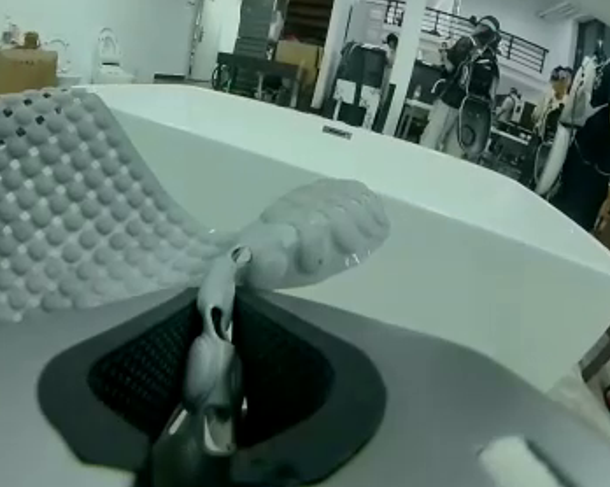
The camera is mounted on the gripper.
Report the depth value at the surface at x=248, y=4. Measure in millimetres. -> 2455 millimetres
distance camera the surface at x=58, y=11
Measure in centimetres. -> 119.8 centimetres
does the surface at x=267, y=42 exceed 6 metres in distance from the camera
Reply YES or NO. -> NO
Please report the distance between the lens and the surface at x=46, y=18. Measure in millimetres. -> 1126 millimetres
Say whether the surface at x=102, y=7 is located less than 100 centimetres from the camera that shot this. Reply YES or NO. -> NO
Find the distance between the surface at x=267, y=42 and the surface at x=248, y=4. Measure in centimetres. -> 62.1 centimetres
